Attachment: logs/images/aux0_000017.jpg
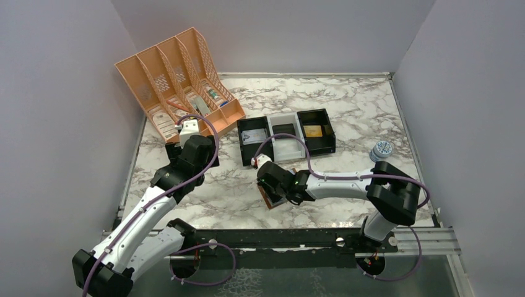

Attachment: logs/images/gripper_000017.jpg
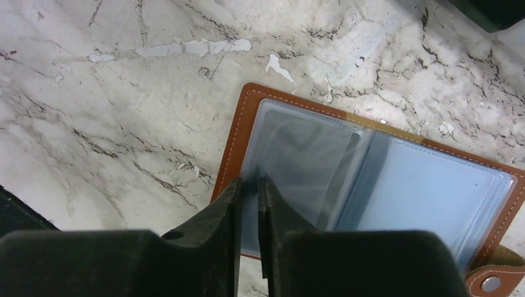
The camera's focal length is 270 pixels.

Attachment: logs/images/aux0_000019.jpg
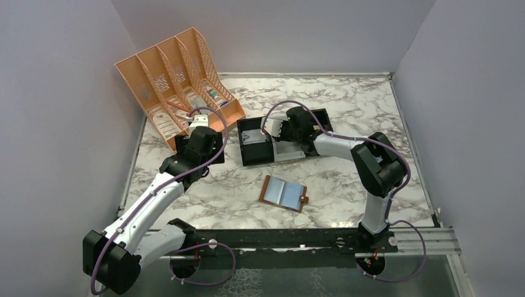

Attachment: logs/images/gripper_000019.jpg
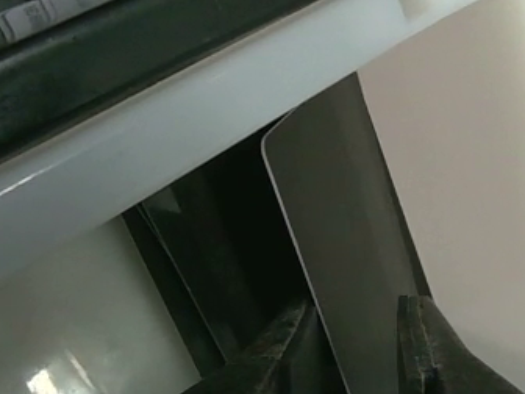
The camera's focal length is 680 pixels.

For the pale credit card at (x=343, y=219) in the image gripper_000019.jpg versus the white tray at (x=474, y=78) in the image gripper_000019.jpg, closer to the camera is the white tray.
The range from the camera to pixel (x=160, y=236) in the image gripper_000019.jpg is 6.4 in.
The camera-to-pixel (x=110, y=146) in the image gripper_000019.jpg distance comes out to 3.3 in.
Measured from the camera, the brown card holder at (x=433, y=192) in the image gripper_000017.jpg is 6.0 in away.
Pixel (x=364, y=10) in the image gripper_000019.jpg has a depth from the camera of 3.9 in.
